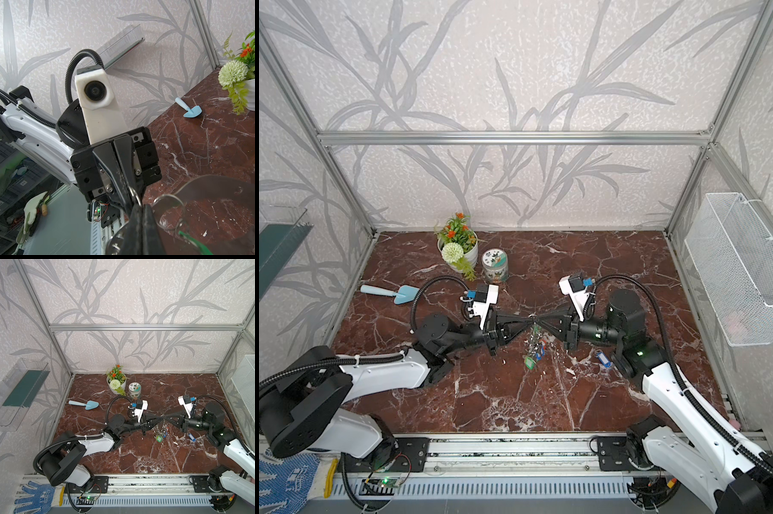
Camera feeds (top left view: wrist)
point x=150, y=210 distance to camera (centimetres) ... 8.2
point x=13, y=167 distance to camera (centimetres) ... 226.8
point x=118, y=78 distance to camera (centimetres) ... 72.8
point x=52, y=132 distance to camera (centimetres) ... 32.2
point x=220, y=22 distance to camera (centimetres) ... 60.4
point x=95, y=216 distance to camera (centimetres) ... 51.4
